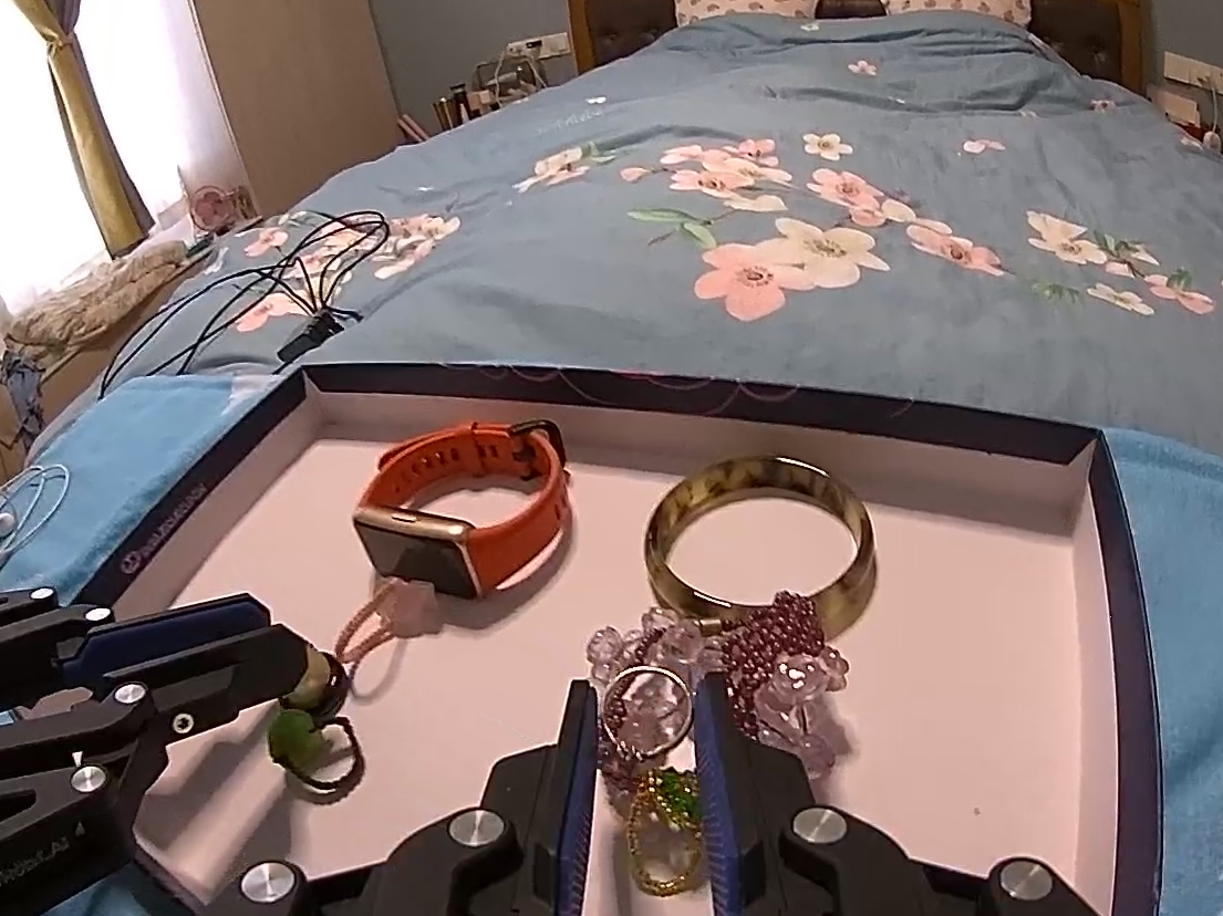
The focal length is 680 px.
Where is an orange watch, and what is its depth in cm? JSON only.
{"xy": [462, 559], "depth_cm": 17.5}
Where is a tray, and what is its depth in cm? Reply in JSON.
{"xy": [997, 708], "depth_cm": 13.9}
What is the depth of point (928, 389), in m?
0.347
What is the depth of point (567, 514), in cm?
20.7
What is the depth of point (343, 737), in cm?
16.0
